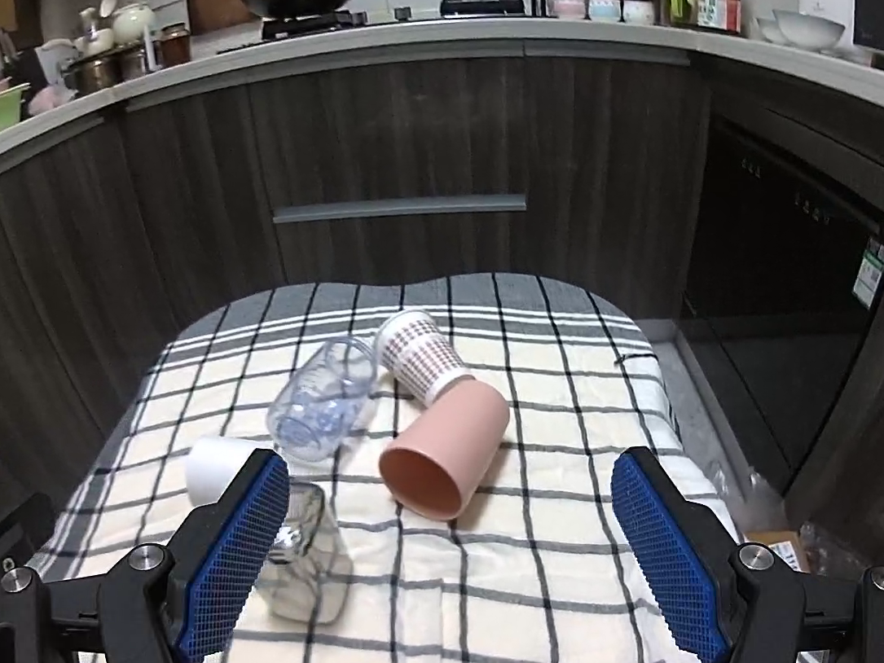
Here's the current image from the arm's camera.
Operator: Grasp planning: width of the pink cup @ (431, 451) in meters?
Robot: 0.07 meters
